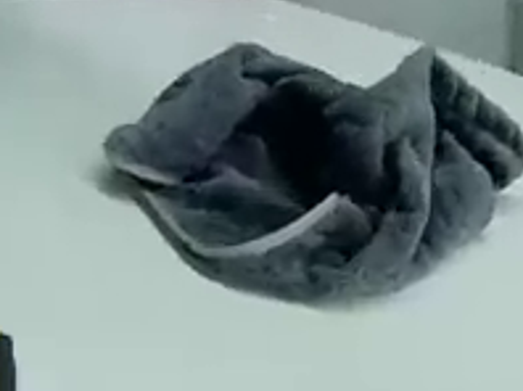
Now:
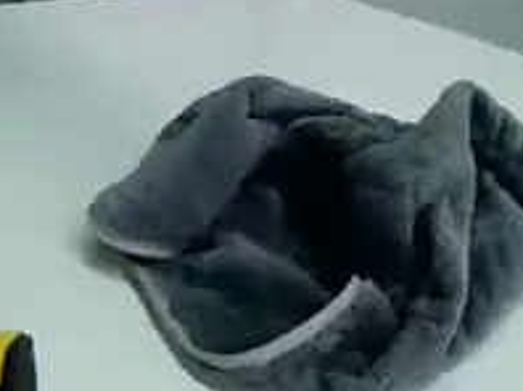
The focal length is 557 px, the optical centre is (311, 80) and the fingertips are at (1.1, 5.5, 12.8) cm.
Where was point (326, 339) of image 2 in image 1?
[311, 238]
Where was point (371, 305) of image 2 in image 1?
[348, 213]
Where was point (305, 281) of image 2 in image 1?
[290, 206]
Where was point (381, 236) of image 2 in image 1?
[355, 169]
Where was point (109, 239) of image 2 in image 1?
[125, 165]
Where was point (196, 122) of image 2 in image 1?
[193, 84]
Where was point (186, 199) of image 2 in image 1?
[190, 136]
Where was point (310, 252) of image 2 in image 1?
[294, 187]
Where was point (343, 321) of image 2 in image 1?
[326, 223]
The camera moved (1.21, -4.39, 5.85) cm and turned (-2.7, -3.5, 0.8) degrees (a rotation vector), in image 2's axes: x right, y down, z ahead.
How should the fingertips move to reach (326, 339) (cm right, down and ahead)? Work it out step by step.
Match in image 1: (311, 238)
Lens distortion: too large to triangulate
Depth by eye ≈ 22.3 cm
Right of the camera ≈ 0.7 cm
Down from the camera ≈ 11.2 cm
From the fingertips = (right, down, depth) - fingertips = (0.7, 11.2, 22.3) - (1.1, 5.5, 12.8) = (-0.4, 5.7, 9.5) cm
Is that point where the fingertips would close? no
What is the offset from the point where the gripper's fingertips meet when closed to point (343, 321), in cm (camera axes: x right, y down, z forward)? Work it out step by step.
Match in image 1: (326, 223)
Lens distortion: too large to triangulate
Depth by eye ≈ 22.8 cm
Right of the camera ≈ 1.4 cm
Down from the camera ≈ 10.6 cm
From the fingertips = (right, down, depth) - fingertips = (1.4, 10.6, 22.8) - (1.1, 5.5, 12.8) = (0.3, 5.1, 10.0) cm
Is that point where the fingertips would close? no
